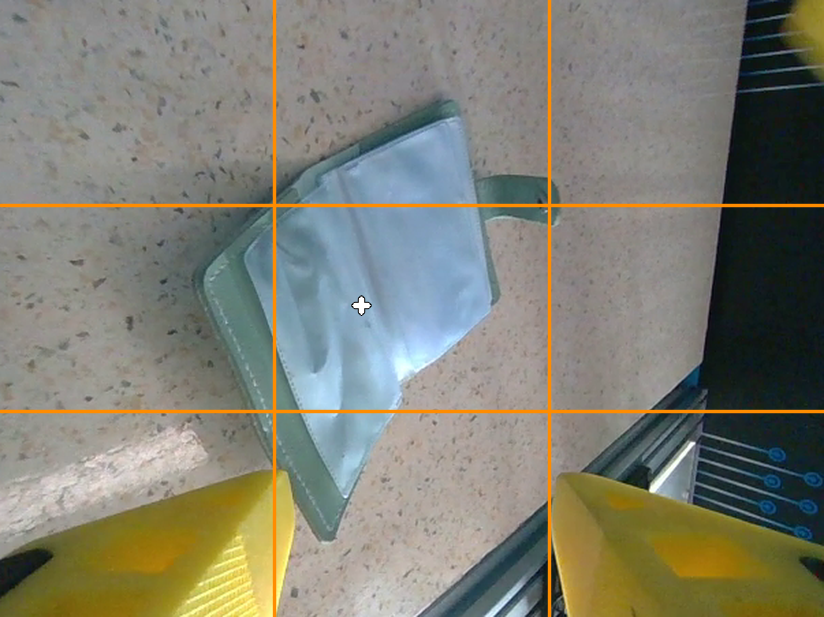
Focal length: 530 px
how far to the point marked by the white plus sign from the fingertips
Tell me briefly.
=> The gap is 11.2 centimeters.
